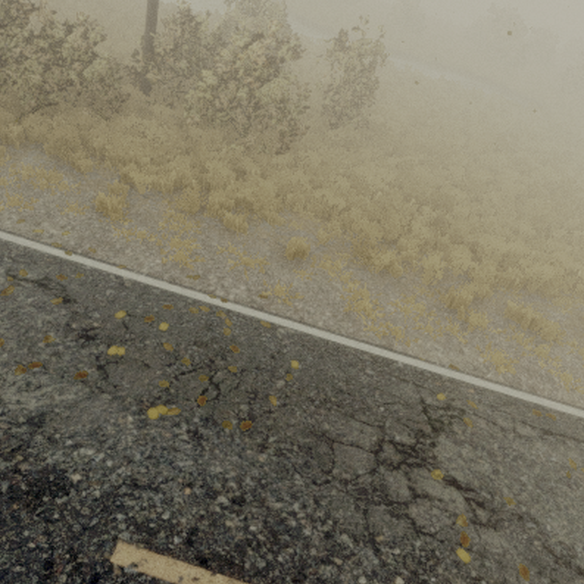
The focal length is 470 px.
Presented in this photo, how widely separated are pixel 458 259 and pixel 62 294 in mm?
7267

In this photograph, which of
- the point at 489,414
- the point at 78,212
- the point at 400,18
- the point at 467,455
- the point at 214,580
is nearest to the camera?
the point at 214,580

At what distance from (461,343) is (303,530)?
4.42 m

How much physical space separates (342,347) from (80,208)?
539 cm

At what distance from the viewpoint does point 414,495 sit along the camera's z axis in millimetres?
5461

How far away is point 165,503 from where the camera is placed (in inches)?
191

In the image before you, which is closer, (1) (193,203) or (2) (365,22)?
(1) (193,203)

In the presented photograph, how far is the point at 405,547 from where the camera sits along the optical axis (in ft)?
16.4

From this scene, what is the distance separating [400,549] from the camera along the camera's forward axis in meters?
4.98

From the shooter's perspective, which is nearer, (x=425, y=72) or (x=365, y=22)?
(x=365, y=22)

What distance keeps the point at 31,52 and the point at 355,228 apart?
842 centimetres

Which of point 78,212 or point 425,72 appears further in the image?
point 425,72

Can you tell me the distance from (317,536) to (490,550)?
190 centimetres

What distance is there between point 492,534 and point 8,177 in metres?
9.70

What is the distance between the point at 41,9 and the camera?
991 centimetres

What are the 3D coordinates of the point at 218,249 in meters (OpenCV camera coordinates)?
(-1.33, -0.81, 8.59)

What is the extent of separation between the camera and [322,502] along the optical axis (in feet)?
17.0

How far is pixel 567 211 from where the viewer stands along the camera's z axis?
12742mm

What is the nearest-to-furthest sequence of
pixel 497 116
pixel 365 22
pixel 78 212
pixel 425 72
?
1. pixel 78 212
2. pixel 365 22
3. pixel 497 116
4. pixel 425 72

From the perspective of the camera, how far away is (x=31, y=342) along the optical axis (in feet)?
19.6

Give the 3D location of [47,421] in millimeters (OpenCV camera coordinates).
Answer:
(-2622, 1373, 5227)

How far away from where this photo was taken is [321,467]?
216 inches

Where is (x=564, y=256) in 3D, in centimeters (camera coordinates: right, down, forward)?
(593, -80, 1009)
